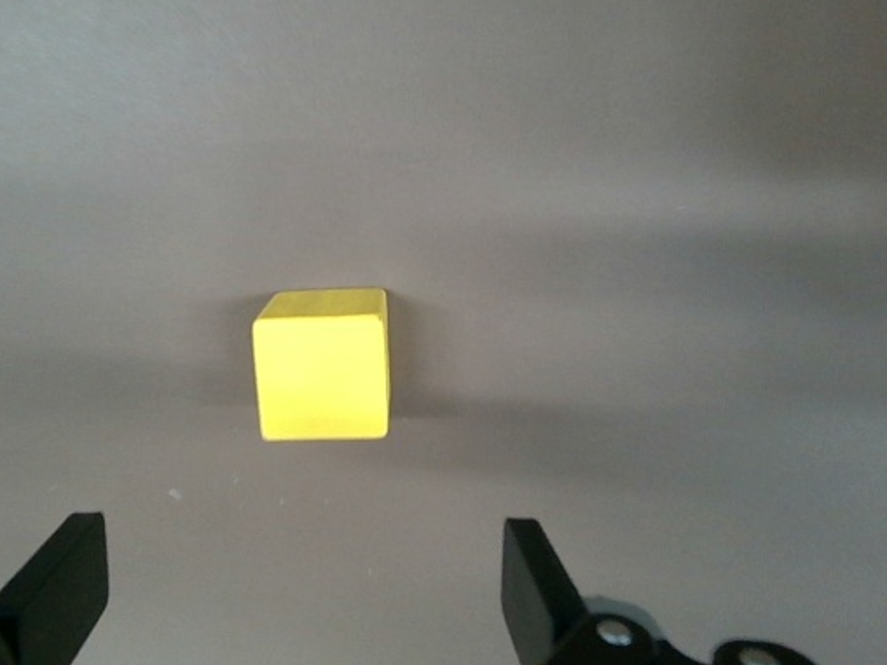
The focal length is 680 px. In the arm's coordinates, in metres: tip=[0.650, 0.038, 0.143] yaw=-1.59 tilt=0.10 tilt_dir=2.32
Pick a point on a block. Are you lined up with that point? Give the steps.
Block: at (322, 363)
Going straight down, the gripper lands at: (342, 399)
Offset right in the image ≈ -0.007 m
Offset up in the image ≈ 0.014 m
Image right, in the arm's axes = (cos(yaw), sin(yaw)) = (cos(-1.59), sin(-1.59)) = (-0.019, -1.000)
Image up, in the arm's axes = (-sin(yaw), cos(yaw)) = (1.000, -0.019)
Move = offset right · image right + offset up · image up = -0.007 · (-0.019, -1.000) + 0.014 · (1.000, -0.019) = (0.014, 0.007) m
Goal = tip + move = (0.650, 0.038) + (0.014, 0.007) = (0.664, 0.045) m
Distance to move = √(0.014² + 0.007²) = 0.016 m
Lined up (within 0.02 m)? 0.016 < 0.02, so yes
